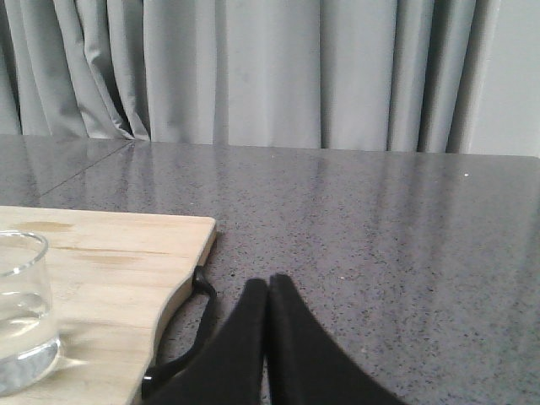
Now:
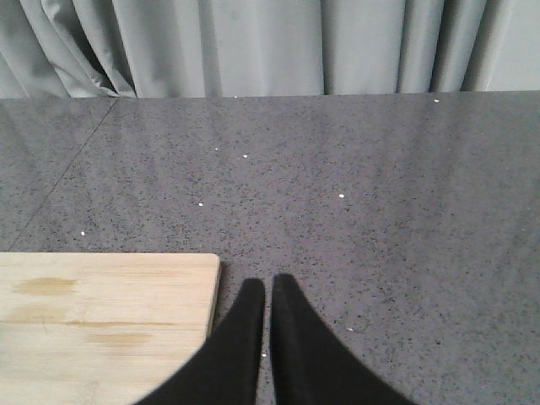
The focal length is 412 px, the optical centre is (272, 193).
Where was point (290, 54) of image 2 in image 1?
[292, 109]
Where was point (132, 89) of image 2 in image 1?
[148, 133]
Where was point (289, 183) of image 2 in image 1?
[286, 192]
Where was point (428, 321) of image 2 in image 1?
[419, 276]
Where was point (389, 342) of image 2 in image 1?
[380, 288]
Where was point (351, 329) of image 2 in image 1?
[342, 277]
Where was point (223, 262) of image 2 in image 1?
[218, 231]
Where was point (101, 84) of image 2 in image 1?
[120, 126]
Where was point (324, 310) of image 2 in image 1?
[316, 265]
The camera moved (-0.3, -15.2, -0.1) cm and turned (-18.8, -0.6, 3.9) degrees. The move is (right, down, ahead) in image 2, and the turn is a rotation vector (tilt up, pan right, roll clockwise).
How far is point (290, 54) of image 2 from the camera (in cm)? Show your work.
Match in image 1: (292, 109)
Lens distortion: small
Without the rotation = (292, 109) rotated by (18.8, 0.6, -3.9) degrees = (288, -50)
Parallax in y = -50 - 54 = -104 px
Pixels from centre = -50 - 193 = -243 px
Depth = (focal length * move down - pixels from centre * move ahead) / parallax = (412 * (-15.2) - (-243) * (-0.1)) / (-104) = (-6262.4 - 24.3) / (-104) = -6286.7 / (-104) = 60.4 cm
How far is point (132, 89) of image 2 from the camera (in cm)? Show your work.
Match in image 1: (148, 133)
Lens distortion: small
Without the rotation = (148, 133) rotated by (18.8, 0.6, -3.9) degrees = (131, -7)
Parallax in y = -7 - 89 = -96 px
Pixels from centre = -7 - 193 = -200 px
Depth = (focal length * move down - pixels from centre * move ahead) / parallax = (412 * (-15.2) - (-200) * (-0.1)) / (-96) = (-6262.4 - 20) / (-96) = -6282.4 / (-96) = 65.4 cm
